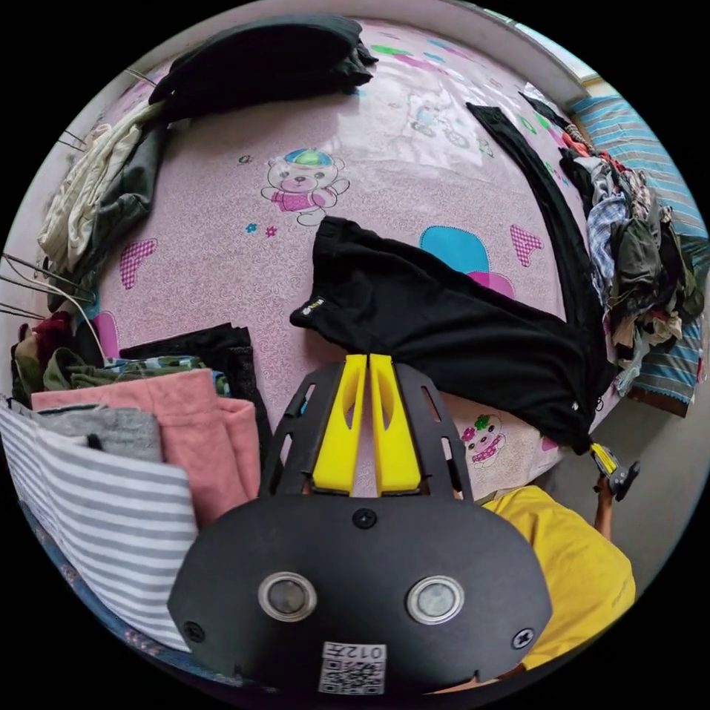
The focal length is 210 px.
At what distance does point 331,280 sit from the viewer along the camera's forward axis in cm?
27.6

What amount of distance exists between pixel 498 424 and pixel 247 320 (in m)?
0.536

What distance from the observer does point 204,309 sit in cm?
27.2

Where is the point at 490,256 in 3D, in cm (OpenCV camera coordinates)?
(25.8, -19.1, 32.6)

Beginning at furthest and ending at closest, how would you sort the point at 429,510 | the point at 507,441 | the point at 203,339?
the point at 507,441 → the point at 203,339 → the point at 429,510

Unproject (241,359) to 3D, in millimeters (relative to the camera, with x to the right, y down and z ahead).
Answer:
(-155, 5, 260)

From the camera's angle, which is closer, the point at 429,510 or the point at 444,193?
the point at 429,510

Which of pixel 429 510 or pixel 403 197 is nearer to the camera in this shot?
pixel 429 510

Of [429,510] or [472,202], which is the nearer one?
[429,510]

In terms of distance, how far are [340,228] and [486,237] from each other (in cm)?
28.1

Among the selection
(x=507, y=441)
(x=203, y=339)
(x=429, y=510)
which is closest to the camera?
(x=429, y=510)

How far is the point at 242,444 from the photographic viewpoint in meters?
0.125

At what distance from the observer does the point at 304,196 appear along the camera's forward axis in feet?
0.875

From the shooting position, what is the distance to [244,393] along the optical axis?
25.9 centimetres

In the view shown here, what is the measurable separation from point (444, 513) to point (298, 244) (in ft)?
1.082

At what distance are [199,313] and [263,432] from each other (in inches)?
8.24

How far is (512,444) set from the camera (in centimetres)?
40.6

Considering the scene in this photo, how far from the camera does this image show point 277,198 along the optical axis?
0.857 feet

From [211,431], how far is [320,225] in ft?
0.956

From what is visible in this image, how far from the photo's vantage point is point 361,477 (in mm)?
342

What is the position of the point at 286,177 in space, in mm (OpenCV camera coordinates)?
(-111, -288, 257)

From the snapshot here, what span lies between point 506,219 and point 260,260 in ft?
1.608

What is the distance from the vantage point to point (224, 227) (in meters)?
0.256
